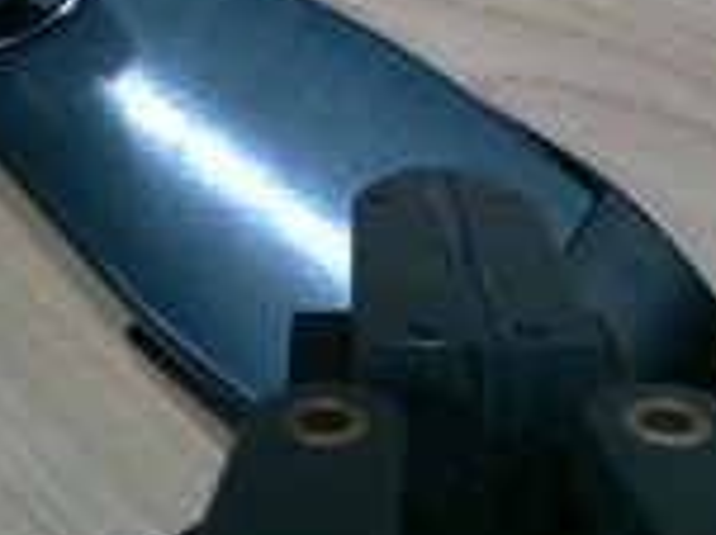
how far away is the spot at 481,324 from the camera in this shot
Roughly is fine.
About 8 centimetres.

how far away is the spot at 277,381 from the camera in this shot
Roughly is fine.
About 10 centimetres.

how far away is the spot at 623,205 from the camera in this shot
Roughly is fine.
About 10 centimetres.

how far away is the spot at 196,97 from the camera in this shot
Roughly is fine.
About 13 centimetres.

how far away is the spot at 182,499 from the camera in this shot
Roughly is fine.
About 13 centimetres.

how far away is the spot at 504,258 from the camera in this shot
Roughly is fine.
About 9 centimetres.

